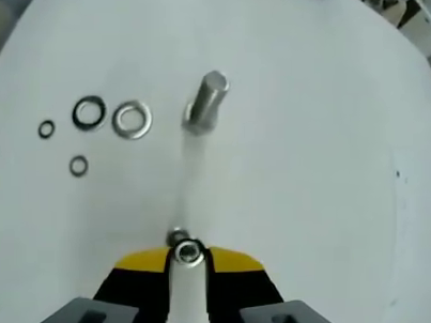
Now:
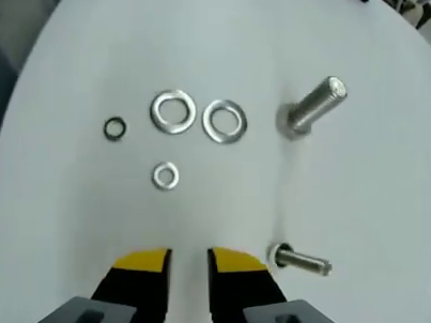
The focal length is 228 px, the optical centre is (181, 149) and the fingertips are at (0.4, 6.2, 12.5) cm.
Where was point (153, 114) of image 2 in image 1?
[75, 116]
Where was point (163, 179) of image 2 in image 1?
[78, 169]
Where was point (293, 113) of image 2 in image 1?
[194, 109]
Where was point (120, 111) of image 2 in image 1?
[52, 115]
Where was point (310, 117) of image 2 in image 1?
[207, 111]
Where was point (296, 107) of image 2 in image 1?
[194, 103]
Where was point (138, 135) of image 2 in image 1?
[63, 133]
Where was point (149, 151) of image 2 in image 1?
[69, 146]
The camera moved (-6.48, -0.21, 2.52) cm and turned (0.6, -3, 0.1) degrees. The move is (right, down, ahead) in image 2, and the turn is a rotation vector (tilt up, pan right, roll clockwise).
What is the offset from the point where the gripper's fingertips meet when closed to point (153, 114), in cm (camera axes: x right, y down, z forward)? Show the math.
In image 1: (75, 116)
Lens distortion: too large to triangulate
Estimated depth: about 16.7 cm
Right of the camera = (x - centre x) * depth / focal length = (153 - 181) * 16.7 / 228 = -2.1 cm
Down from the camera = (y - centre y) * depth / focal length = (114 - 149) * 16.7 / 228 = -2.6 cm
From the fingertips = (right, down, depth) - fingertips = (-2.1, -2.6, 16.7) - (0.4, 6.2, 12.5) = (-2.5, -8.8, 4.2) cm
Would closing now pinch that exact spot? no
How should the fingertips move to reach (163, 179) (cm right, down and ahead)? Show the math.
In image 1: (78, 169)
Lens distortion: too large to triangulate
Estimated depth: about 15.6 cm
Right of the camera = (x - centre x) * depth / focal length = (163 - 181) * 15.6 / 228 = -1.2 cm
Down from the camera = (y - centre y) * depth / focal length = (179 - 149) * 15.6 / 228 = 2.1 cm
From the fingertips = (right, down, depth) - fingertips = (-1.2, 2.1, 15.6) - (0.4, 6.2, 12.5) = (-1.6, -4.1, 3.1) cm
Would closing now pinch that exact spot? no
